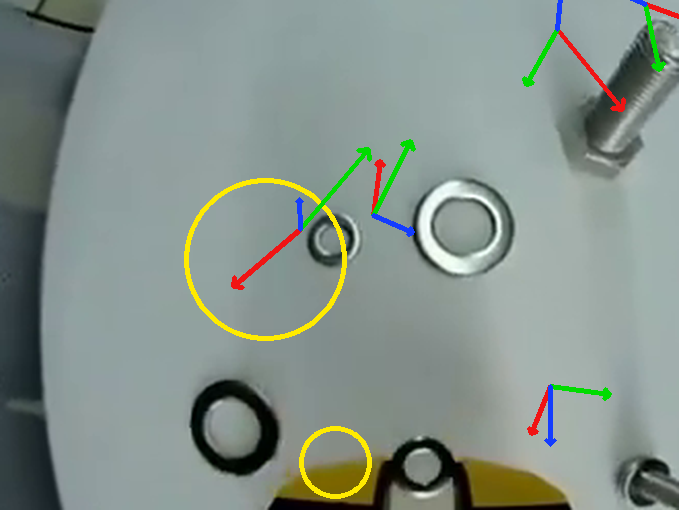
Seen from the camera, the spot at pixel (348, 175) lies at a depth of 16.0 cm.
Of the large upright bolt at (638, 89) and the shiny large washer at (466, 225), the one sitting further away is the shiny large washer.
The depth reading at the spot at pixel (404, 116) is 16.3 cm.
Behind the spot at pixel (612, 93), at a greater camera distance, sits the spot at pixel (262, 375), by 3.3 cm.
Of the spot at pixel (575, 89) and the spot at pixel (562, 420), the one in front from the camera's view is the spot at pixel (562, 420).
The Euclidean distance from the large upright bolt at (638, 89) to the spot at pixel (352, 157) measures 10.4 cm.
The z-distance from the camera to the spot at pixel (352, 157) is 16.2 cm.
